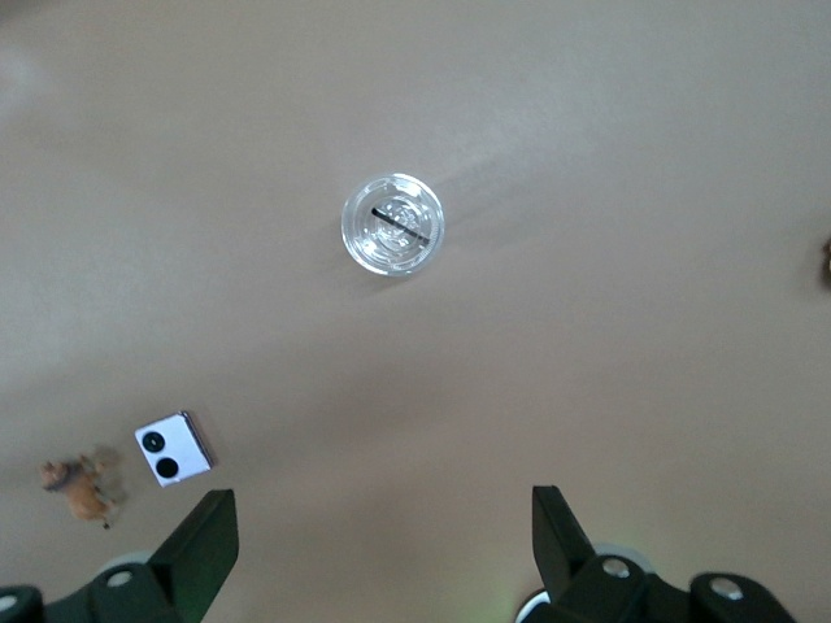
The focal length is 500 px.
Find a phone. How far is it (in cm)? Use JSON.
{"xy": [174, 451], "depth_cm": 66.1}
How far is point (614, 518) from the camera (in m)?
0.67
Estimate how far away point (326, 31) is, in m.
0.58
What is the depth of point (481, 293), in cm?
62.8
